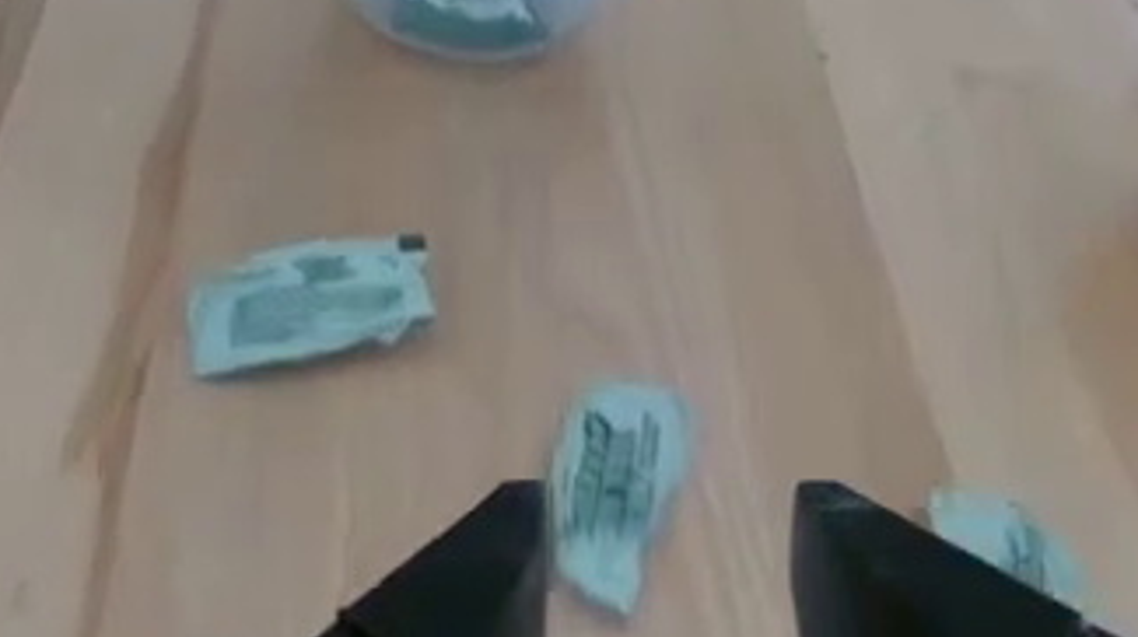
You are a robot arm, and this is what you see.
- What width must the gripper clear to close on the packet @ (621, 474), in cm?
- 2.7cm
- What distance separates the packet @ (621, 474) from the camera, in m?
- 0.252m
